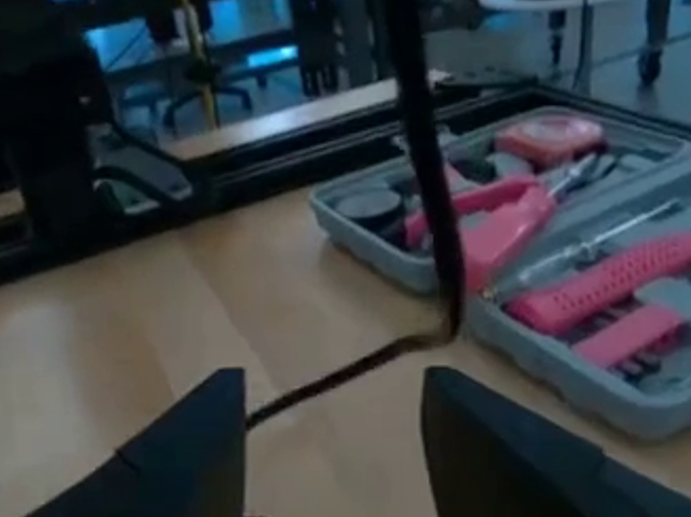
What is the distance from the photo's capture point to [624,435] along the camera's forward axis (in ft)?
0.858

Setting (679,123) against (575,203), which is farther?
(679,123)

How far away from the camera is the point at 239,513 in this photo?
3.77 inches

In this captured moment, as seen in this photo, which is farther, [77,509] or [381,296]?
[381,296]

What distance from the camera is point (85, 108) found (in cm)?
42.3

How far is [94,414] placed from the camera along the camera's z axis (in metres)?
0.304

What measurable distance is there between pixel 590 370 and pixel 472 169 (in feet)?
0.703

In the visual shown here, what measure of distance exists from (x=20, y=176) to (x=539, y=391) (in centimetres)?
33.4

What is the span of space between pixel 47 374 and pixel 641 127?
381 millimetres

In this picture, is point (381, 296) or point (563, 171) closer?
point (381, 296)

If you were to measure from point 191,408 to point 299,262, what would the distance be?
1.043 feet

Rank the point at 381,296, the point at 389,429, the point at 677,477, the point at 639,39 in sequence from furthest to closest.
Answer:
the point at 639,39 → the point at 381,296 → the point at 389,429 → the point at 677,477

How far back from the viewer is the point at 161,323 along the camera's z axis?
36.3 cm

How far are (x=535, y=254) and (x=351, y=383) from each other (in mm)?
109

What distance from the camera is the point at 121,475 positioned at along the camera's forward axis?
0.066 meters

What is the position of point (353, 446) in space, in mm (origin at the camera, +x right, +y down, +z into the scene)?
(3, 74, 271)

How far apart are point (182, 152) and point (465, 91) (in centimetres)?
23.7

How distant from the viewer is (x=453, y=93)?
0.578 m

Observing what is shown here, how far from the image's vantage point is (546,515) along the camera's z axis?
0.227 ft

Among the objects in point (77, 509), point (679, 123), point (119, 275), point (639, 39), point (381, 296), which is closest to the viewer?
point (77, 509)

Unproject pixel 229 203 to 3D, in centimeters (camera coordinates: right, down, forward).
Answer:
(-8.2, -3.9, 47.8)

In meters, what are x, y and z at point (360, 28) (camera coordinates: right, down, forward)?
(0.044, -0.789, 2.391)

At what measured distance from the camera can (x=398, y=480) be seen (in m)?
0.254
